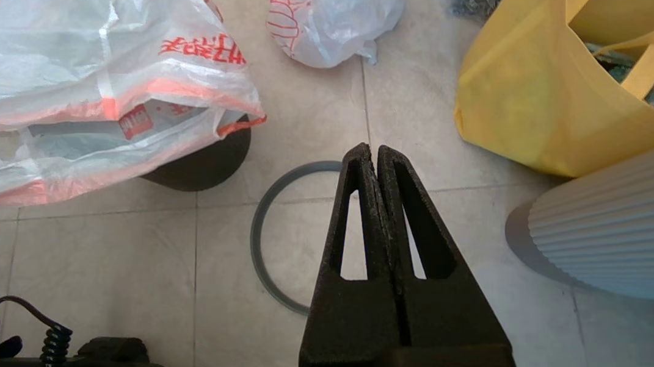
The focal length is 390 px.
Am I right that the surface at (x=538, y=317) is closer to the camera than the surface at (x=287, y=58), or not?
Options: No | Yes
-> Yes
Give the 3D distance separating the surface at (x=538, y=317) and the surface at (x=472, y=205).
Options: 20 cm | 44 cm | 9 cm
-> 20 cm
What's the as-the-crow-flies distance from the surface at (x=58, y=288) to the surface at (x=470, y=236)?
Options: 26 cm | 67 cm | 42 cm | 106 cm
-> 67 cm
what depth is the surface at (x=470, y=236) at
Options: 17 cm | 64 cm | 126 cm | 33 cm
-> 64 cm
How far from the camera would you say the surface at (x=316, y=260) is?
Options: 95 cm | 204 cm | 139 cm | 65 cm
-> 65 cm
